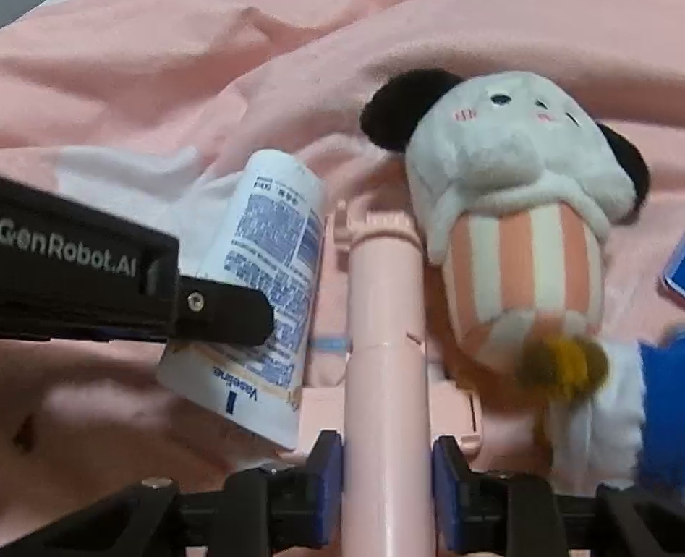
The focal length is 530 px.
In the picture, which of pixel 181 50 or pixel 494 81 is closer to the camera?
pixel 494 81

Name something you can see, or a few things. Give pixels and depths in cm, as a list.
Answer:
- pink stick [385,354]: 15.5 cm
- striped plush [515,223]: 16.8 cm

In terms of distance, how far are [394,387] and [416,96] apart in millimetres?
115

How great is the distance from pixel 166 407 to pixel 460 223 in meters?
0.12

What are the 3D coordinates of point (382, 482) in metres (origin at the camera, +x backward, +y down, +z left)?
(-0.128, 0.050, -0.009)

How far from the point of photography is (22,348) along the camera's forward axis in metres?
0.18

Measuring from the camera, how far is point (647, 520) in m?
0.07

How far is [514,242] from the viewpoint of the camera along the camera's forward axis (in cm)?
16.6

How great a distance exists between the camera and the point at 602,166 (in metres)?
0.17

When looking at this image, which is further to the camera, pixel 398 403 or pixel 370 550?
pixel 398 403

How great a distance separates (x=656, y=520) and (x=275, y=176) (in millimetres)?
186

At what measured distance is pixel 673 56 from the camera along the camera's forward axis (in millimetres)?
204

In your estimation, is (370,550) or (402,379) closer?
(370,550)

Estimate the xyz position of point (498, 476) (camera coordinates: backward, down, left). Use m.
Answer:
(-0.099, 0.039, -0.031)

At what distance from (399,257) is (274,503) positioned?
10.9 cm

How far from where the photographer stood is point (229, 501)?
0.279 ft

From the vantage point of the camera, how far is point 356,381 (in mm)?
152

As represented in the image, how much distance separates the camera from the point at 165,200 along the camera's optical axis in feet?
0.90
